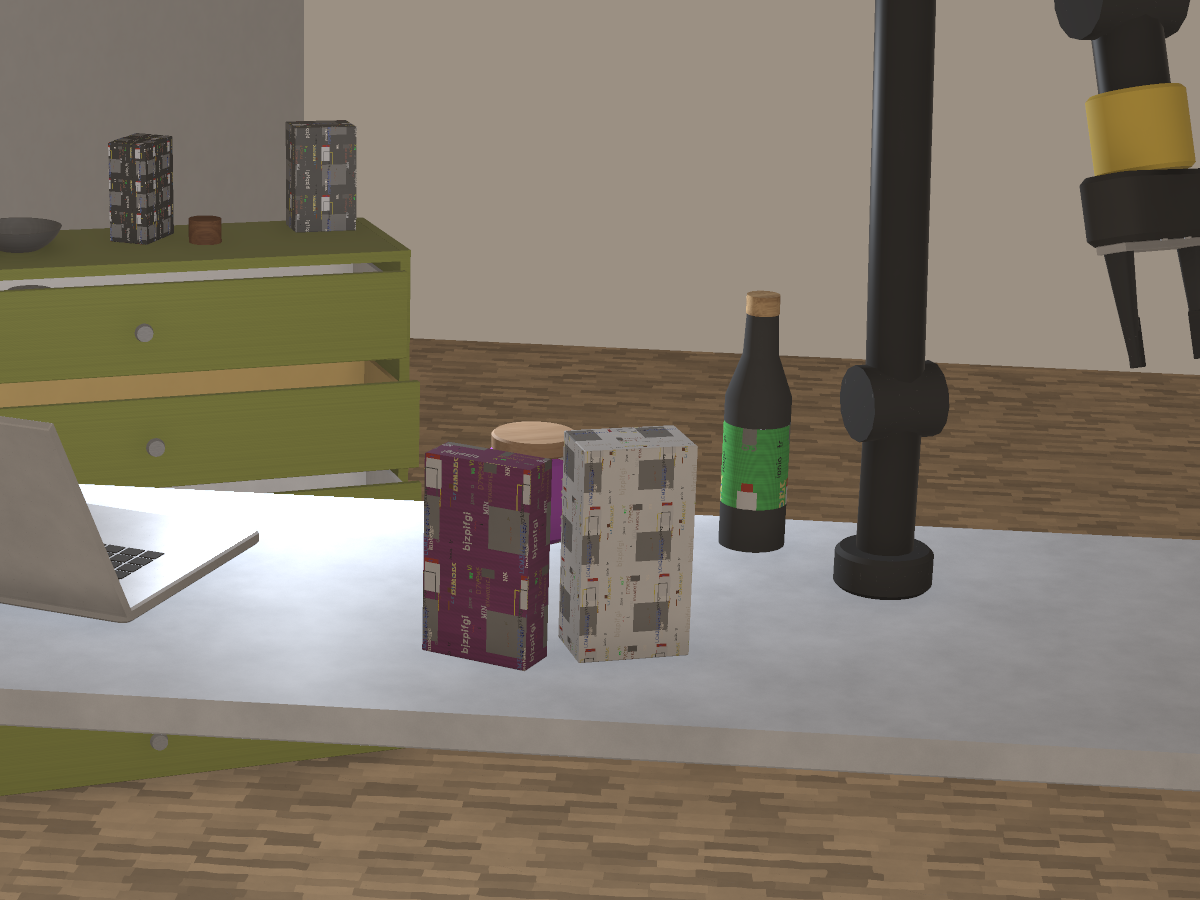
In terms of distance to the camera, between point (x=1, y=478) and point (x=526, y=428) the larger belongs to point (x=526, y=428).
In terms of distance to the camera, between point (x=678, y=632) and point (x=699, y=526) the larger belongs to point (x=699, y=526).
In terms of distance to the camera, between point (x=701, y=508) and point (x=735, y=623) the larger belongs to point (x=701, y=508).
